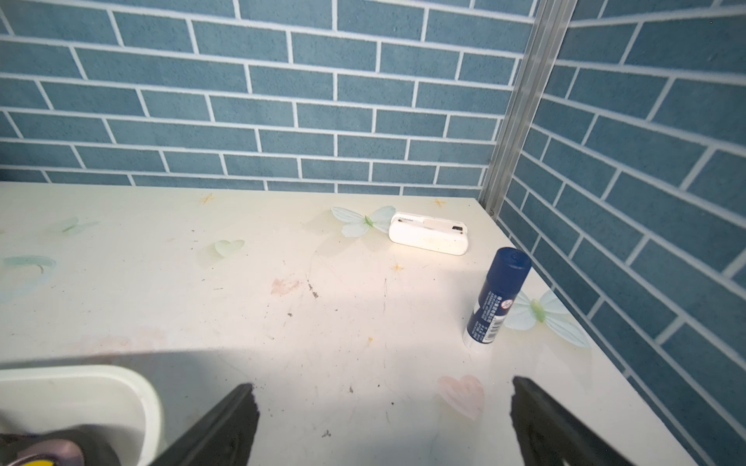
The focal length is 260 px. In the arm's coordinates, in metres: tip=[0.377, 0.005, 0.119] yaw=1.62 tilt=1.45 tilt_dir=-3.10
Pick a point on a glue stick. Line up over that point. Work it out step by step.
Glue stick: pixel (494, 298)
Going straight down, the gripper lands: below the image
Error right in the image: about 0.097 m
Error up in the image: about 0.097 m
Image right, in the arm's axes = (cos(yaw), sin(yaw)) = (cos(1.62), sin(1.62)) = (-0.049, 0.999)
Image up, in the arm's axes = (-sin(yaw), cos(yaw)) = (-0.999, -0.049)
Move = error right * image right + error up * image up = 0.097 * (-0.049, 0.999) + 0.097 * (-0.999, -0.049) = (-0.102, 0.092) m
New position = tip + move = (0.377, 0.005) + (-0.102, 0.092) = (0.275, 0.097) m
Distance to move = sqrt((-0.102)^2 + 0.092^2) = 0.137 m
Already lined up (within 0.02 m)? 0.137 >= 0.02, so no
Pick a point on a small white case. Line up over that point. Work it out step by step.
Small white case: pixel (427, 238)
Going straight down, the gripper lands: below the image
Error right in the image: about 0.076 m
Error up in the image: about 0.235 m
Image right, in the arm's axes = (cos(yaw), sin(yaw)) = (cos(1.62), sin(1.62)) = (-0.049, 0.999)
Image up, in the arm's axes = (-sin(yaw), cos(yaw)) = (-0.999, -0.049)
Move = error right * image right + error up * image up = 0.076 * (-0.049, 0.999) + 0.235 * (-0.999, -0.049) = (-0.238, 0.064) m
New position = tip + move = (0.377, 0.005) + (-0.238, 0.064) = (0.139, 0.069) m
Distance to move = sqrt((-0.238)^2 + 0.064^2) = 0.246 m
Already lined up (within 0.02 m)? 0.246 >= 0.02, so no
